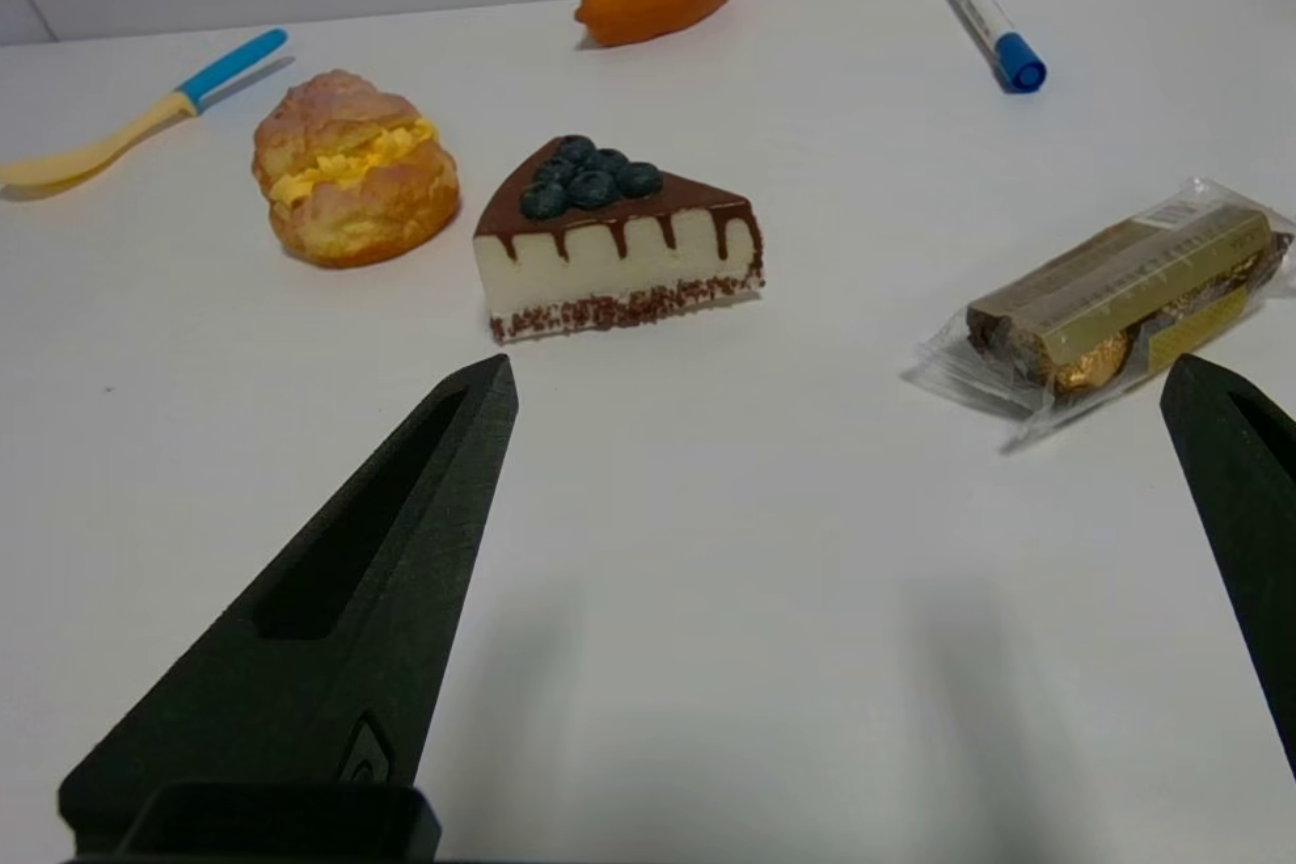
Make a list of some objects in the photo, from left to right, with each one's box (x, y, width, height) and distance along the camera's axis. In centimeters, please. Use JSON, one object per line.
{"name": "orange pastry", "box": [252, 69, 208, 198], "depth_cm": 33.5}
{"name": "chocolate cake slice", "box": [474, 136, 290, 206], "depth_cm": 28.1}

